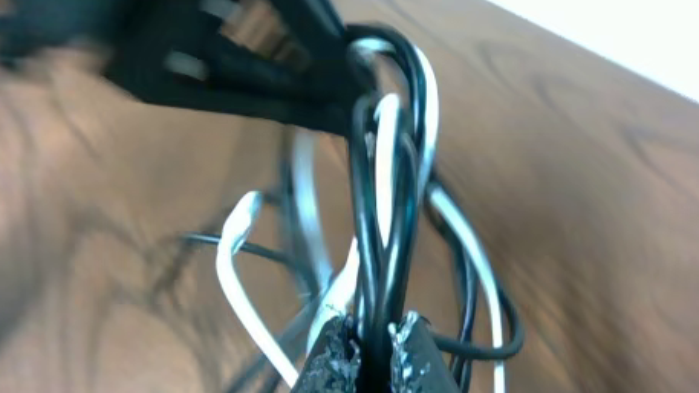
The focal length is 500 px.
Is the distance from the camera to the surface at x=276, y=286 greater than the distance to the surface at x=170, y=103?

yes

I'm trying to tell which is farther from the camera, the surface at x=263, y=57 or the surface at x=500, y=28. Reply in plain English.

The farther one is the surface at x=500, y=28.

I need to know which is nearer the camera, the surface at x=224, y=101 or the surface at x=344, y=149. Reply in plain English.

The closer one is the surface at x=224, y=101.

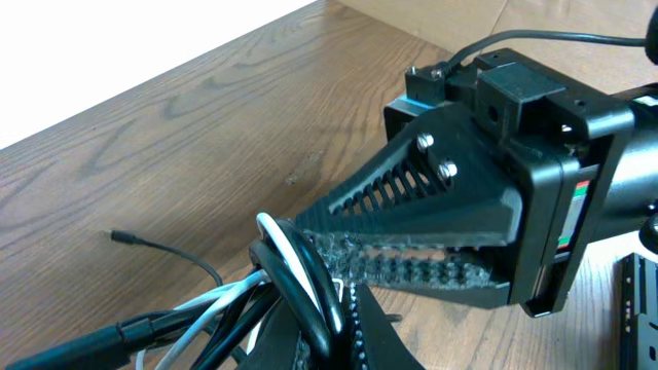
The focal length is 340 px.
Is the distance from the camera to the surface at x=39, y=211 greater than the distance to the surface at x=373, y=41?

no

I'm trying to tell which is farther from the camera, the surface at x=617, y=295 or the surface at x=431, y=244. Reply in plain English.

The farther one is the surface at x=617, y=295.

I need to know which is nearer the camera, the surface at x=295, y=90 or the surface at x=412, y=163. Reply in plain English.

The closer one is the surface at x=412, y=163.

